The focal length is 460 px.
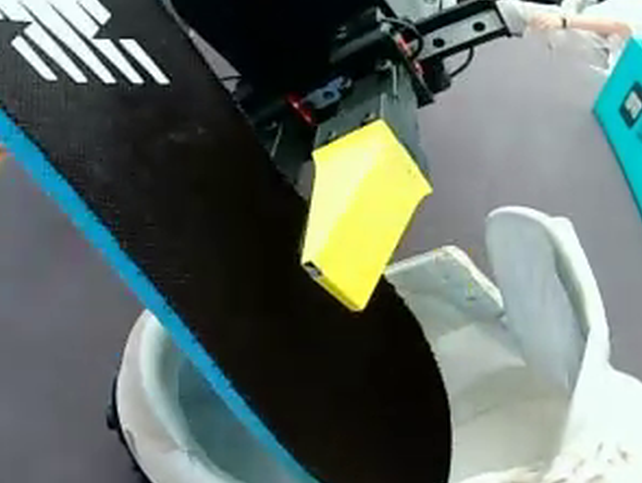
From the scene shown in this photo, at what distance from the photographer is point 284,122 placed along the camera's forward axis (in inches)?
6.55

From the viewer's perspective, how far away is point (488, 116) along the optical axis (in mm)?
487

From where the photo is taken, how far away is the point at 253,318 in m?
0.088

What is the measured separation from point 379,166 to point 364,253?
0.068 feet

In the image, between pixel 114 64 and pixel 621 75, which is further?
pixel 621 75

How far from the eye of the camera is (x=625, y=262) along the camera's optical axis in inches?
14.01

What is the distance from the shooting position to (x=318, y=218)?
9.9 cm

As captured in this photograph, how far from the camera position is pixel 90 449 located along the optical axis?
0.672 feet

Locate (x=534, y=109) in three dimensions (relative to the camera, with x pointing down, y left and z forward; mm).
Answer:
(-183, -261, 527)

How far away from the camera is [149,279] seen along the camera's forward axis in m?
0.071

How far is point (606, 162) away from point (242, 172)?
525 mm

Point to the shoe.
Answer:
[547, 377]

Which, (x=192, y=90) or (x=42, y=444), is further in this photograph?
(x=42, y=444)

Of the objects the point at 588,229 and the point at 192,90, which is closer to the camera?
the point at 192,90

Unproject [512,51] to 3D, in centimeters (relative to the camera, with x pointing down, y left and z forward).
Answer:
(-34.0, -30.3, 68.1)

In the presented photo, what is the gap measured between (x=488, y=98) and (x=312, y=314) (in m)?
0.503

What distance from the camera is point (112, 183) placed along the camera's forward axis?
7.1 cm

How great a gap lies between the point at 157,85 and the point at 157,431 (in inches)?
3.69
